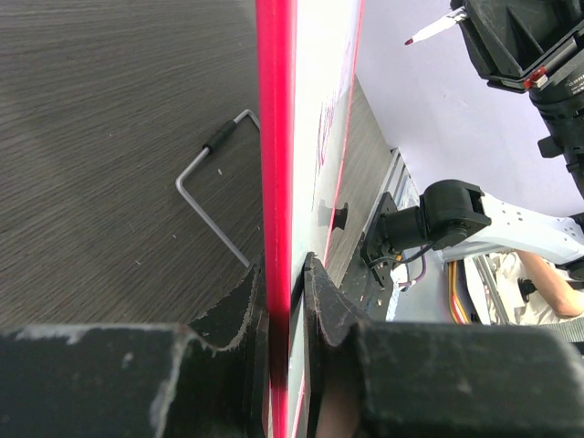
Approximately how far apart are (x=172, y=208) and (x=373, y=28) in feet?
2.06

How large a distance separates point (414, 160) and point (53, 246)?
0.76 m

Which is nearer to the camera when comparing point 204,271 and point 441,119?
point 204,271

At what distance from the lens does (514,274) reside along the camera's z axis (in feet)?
4.73

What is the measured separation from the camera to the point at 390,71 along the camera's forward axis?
0.73 meters

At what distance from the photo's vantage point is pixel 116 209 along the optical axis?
0.734ft

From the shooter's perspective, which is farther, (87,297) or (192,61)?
(192,61)

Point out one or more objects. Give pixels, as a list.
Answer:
- bent wire stand [189,170]

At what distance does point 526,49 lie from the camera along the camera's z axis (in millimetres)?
293

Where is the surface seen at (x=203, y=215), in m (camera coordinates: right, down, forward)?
(-0.070, -0.004, 0.280)

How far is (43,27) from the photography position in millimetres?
219

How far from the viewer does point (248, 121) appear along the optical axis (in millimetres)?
371

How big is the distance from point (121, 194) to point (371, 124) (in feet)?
1.94

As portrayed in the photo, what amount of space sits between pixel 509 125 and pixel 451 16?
533 millimetres

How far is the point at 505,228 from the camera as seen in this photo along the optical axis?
0.50 meters

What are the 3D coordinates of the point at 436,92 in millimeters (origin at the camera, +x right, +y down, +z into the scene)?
(293, -262, 726)

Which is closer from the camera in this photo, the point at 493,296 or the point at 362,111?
the point at 362,111

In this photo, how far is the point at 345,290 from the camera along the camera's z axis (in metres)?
0.43
